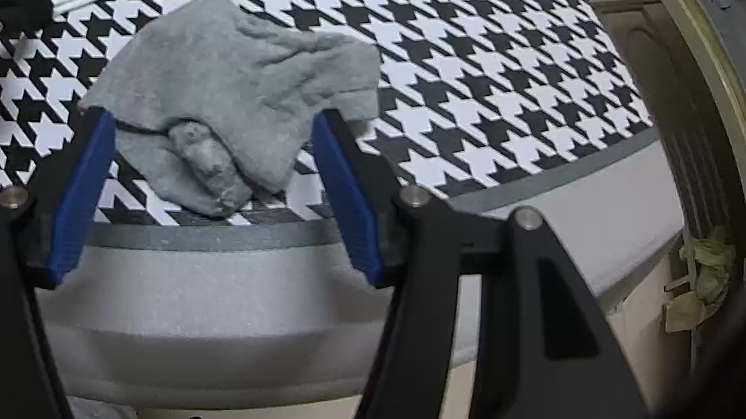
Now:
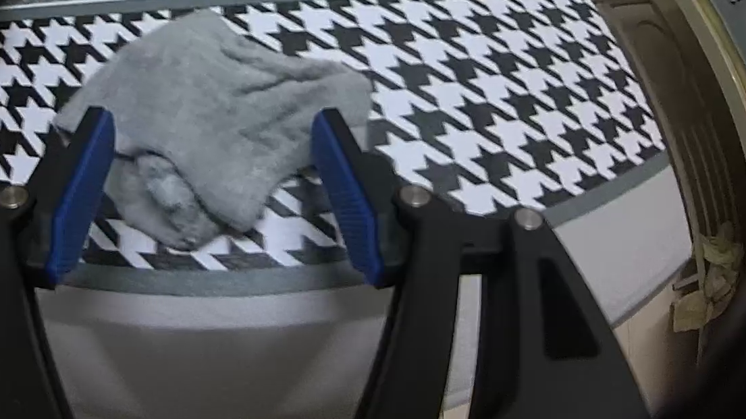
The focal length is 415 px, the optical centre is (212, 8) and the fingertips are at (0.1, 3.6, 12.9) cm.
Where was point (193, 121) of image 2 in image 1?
[224, 90]
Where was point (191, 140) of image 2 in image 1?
[224, 107]
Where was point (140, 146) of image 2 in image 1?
[175, 116]
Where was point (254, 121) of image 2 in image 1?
[275, 90]
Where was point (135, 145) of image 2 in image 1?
[169, 117]
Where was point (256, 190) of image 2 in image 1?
[284, 153]
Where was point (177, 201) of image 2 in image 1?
[216, 163]
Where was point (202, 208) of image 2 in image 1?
[238, 171]
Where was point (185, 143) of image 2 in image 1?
[220, 109]
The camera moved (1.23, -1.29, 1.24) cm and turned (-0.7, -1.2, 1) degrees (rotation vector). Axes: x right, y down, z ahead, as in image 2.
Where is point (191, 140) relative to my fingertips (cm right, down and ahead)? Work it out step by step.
In image 1: (224, 107)
Lens distortion: too large to triangulate
Estimated depth ≈ 13.0 cm
Right of the camera ≈ -0.7 cm
Down from the camera ≈ 4.3 cm
Offset = (right, down, depth) − fingertips = (-0.7, 4.3, 13.0) − (0.1, 3.6, 12.9) = (-0.8, 0.7, 0.1) cm
Is that point where the fingertips would close? yes
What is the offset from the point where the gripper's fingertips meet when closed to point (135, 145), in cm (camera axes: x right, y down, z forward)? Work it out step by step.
In image 1: (169, 117)
Lens distortion: too large to triangulate
Estimated depth ≈ 13.4 cm
Right of the camera ≈ -2.6 cm
Down from the camera ≈ 4.6 cm
Offset = (right, down, depth) − fingertips = (-2.6, 4.6, 13.4) − (0.1, 3.6, 12.9) = (-2.7, 1.0, 0.5) cm
Is that point where the fingertips would close? maybe
